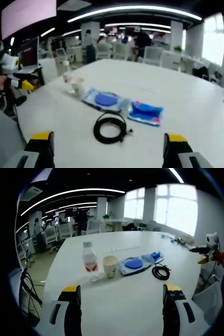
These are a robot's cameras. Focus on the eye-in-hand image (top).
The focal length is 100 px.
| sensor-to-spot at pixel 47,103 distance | 41.4 cm |
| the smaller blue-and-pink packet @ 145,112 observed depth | 33.9 cm |
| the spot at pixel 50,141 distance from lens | 6.6 cm |
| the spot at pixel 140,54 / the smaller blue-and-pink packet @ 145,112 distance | 232.7 cm |
